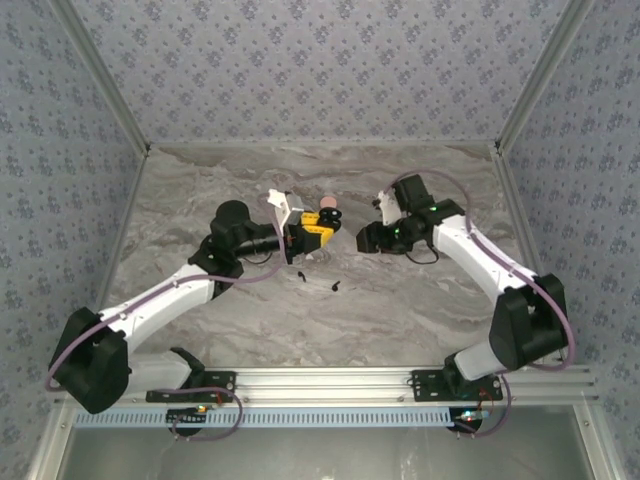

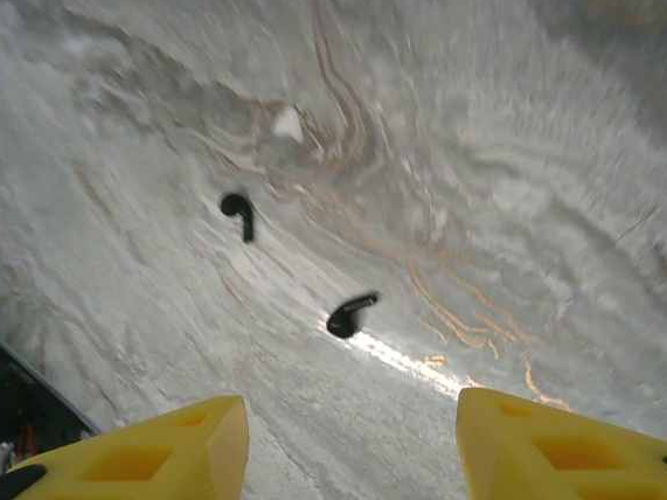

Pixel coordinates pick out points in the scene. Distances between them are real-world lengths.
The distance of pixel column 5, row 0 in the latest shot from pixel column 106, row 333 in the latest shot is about 12.5 inches.
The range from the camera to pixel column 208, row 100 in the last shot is 11.5 inches.
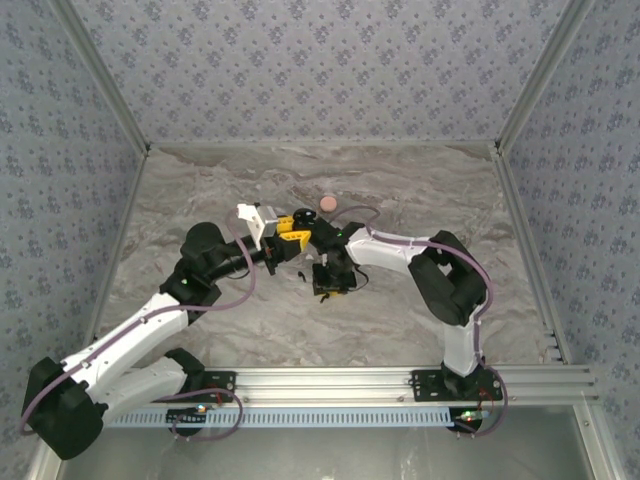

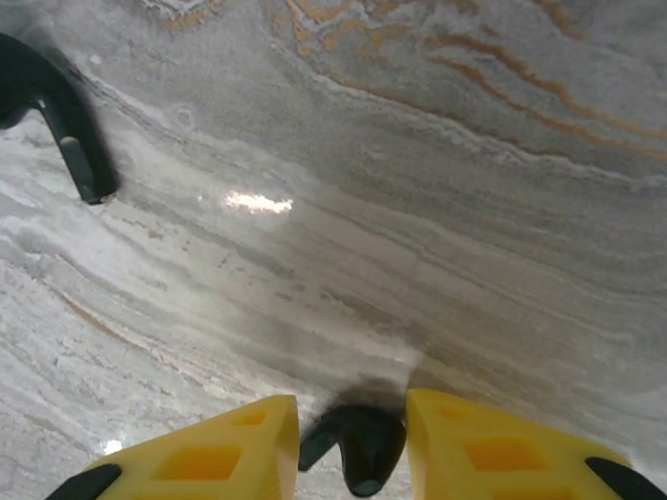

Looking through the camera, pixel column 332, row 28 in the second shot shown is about 9.4 inches away.
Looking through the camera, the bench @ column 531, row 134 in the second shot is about 7.6 inches away.
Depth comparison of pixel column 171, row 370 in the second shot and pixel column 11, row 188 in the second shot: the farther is pixel column 11, row 188 in the second shot.
